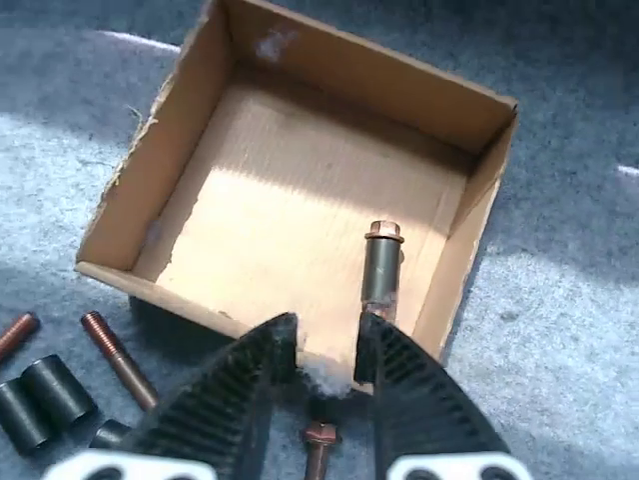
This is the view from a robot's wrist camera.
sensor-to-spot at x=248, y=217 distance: 25 centimetres
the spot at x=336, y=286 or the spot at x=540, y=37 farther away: the spot at x=540, y=37
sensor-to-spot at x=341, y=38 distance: 21 centimetres
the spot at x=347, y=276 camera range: 24 centimetres
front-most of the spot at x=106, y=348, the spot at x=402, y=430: the spot at x=402, y=430
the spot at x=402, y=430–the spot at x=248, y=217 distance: 18 centimetres
